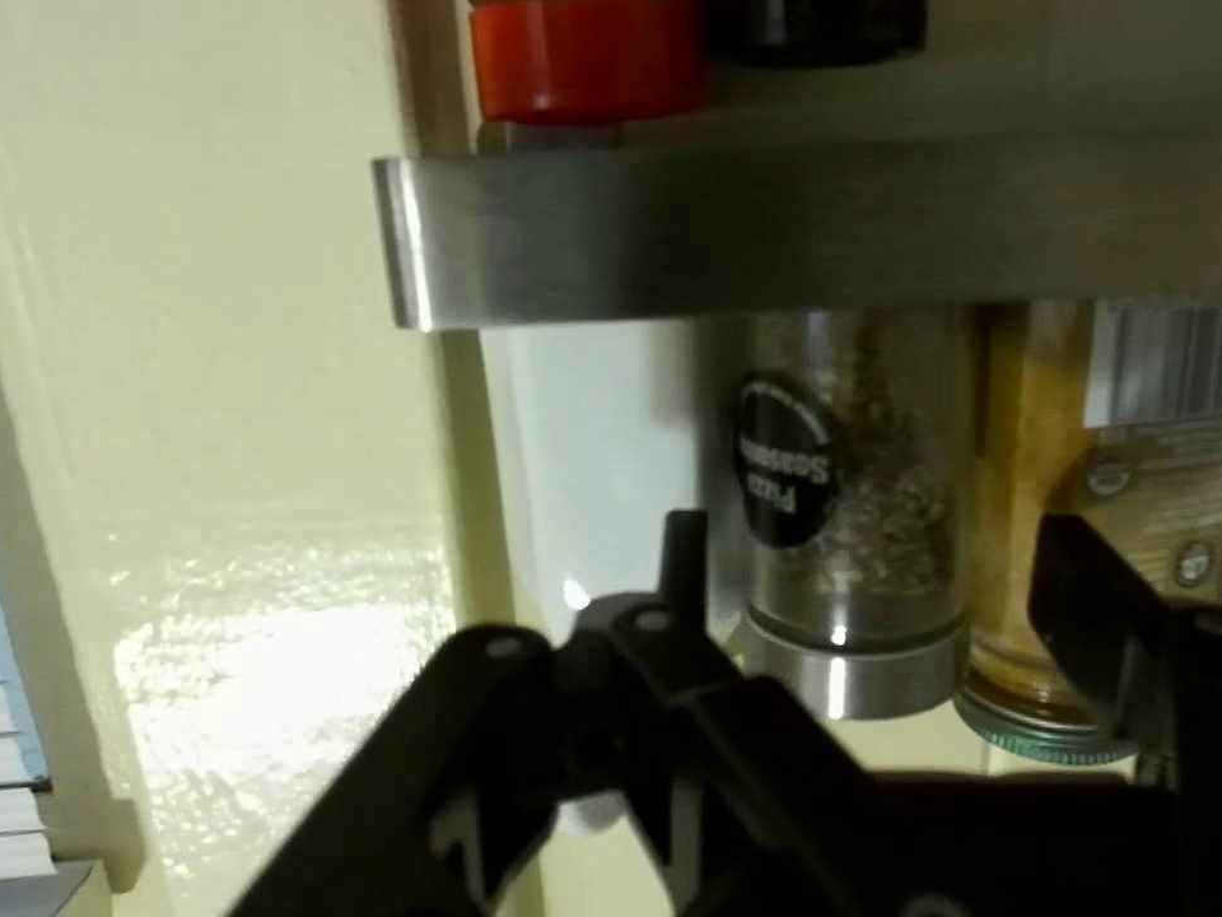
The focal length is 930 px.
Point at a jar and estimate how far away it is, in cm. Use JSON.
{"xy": [857, 386], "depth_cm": 15.9}
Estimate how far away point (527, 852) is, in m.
0.115
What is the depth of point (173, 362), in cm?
19.9
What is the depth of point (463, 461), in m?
0.212
